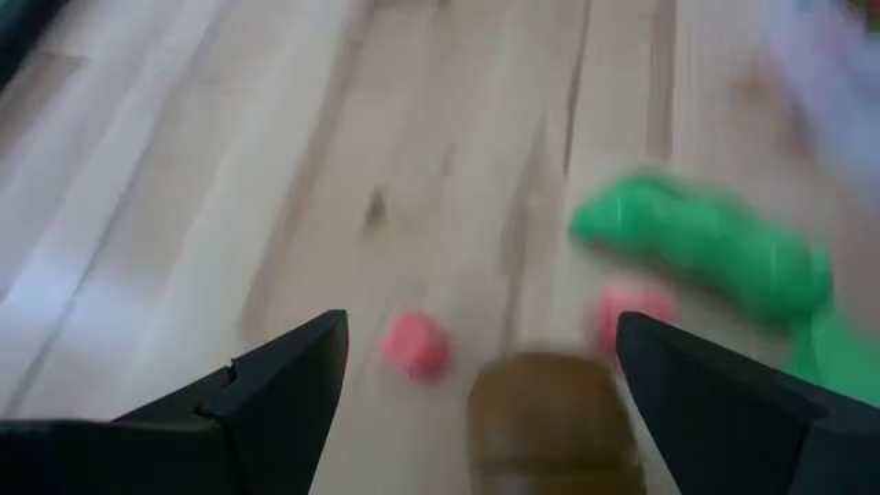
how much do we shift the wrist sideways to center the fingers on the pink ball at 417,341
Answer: Lining my fingers up with the pink ball at 417,341 takes a sideways move of 2.1 cm left.
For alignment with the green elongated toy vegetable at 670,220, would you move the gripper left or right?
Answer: In this image, the green elongated toy vegetable at 670,220 sits on the gripper's right.
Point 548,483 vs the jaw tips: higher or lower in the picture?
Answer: In the picture, point 548,483 appears lower than the jaw tips.
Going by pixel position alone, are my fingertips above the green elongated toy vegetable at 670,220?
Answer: No.
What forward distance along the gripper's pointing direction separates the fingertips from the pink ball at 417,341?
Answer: Along the gripper's pointing direction, the pink ball at 417,341 lies ahead of the fingertips by 6.2 cm.
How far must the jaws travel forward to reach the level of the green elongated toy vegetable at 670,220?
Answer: To be level with the green elongated toy vegetable at 670,220, the gripper must still advance 7.3 cm.
